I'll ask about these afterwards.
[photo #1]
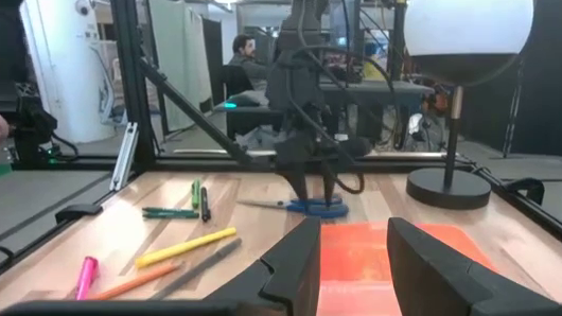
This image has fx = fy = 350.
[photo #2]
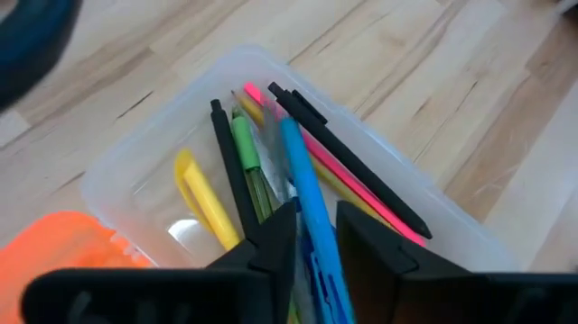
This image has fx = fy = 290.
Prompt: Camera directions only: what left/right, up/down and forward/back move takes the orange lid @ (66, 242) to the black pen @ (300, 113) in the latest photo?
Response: Right 12.1 cm, up 7.2 cm, forward 3.4 cm

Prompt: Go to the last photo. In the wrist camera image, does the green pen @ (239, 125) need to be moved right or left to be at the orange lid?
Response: Left

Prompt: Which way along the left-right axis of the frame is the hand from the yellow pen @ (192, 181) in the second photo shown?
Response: Right

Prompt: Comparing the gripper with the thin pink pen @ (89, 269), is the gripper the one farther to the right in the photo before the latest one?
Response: Yes

